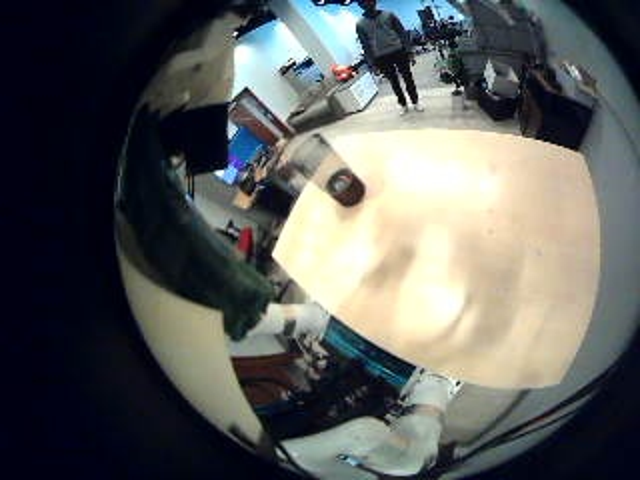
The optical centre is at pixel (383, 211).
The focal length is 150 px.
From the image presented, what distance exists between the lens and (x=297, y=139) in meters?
3.411

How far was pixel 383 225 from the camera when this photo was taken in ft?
1.510

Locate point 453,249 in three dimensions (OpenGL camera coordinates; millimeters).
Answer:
(172, -94, -350)

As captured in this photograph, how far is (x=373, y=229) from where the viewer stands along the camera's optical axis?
468 mm

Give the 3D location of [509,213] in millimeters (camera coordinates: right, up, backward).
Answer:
(328, -4, -323)

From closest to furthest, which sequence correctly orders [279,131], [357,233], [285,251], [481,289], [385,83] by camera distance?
[481,289] → [357,233] → [285,251] → [385,83] → [279,131]

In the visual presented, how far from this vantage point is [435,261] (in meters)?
0.355

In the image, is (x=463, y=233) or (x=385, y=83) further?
(x=385, y=83)

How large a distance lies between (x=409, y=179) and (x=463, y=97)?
5.989ft

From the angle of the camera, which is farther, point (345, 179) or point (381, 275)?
point (345, 179)

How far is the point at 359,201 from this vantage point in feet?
1.748

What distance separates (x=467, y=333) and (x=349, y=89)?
10.357ft

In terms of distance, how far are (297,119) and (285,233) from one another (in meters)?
3.674

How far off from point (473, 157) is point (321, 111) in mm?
3406

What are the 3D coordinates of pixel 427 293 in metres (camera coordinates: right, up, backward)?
(0.104, -0.198, -0.329)

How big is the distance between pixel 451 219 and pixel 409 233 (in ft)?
0.399

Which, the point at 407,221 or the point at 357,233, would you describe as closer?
the point at 407,221

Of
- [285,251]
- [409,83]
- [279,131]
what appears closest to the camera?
[285,251]

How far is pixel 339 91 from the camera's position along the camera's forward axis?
2214mm

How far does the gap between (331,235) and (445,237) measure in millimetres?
385

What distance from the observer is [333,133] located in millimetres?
2593

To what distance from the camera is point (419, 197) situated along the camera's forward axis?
0.452m

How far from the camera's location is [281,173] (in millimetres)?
2287
